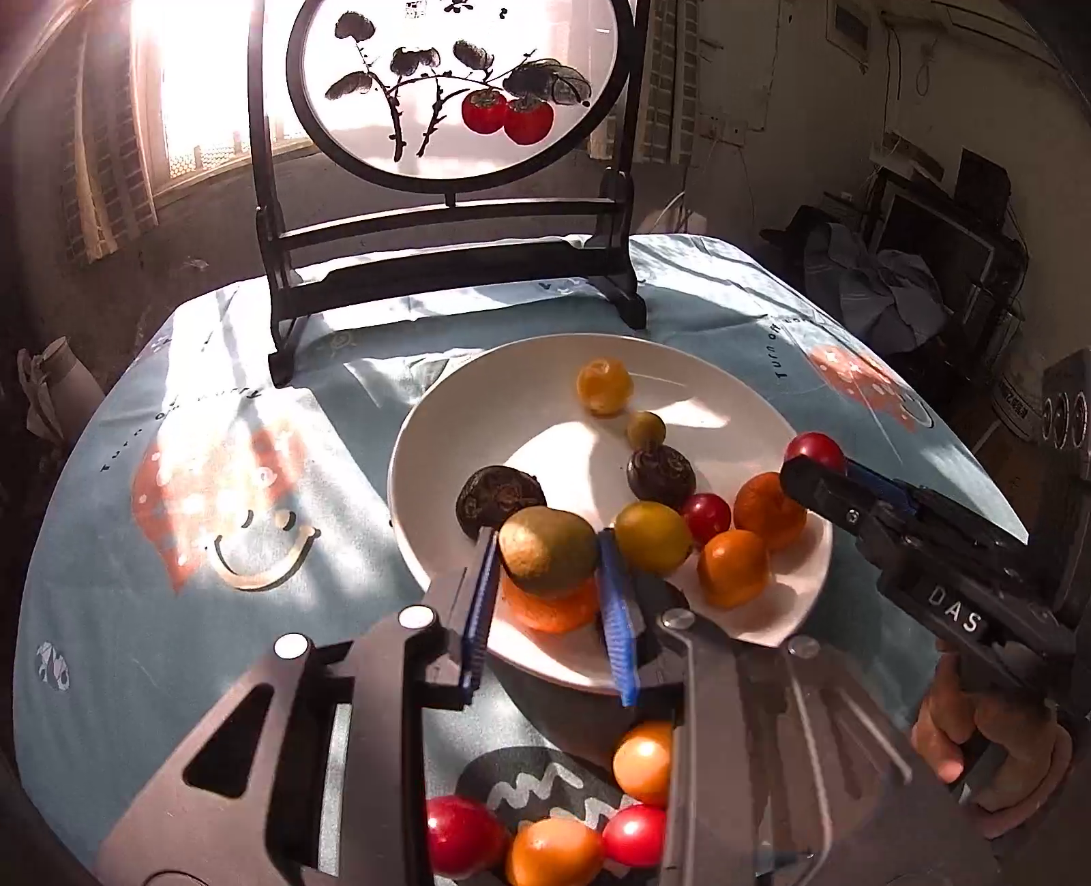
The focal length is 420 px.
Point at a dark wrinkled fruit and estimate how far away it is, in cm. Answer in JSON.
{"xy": [498, 490], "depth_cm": 20.5}
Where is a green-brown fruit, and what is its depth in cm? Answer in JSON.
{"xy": [547, 548], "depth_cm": 10.6}
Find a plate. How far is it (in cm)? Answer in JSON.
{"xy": [509, 407], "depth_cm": 28.3}
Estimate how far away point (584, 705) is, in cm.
15.8
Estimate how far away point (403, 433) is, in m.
0.226
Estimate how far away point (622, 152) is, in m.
0.341
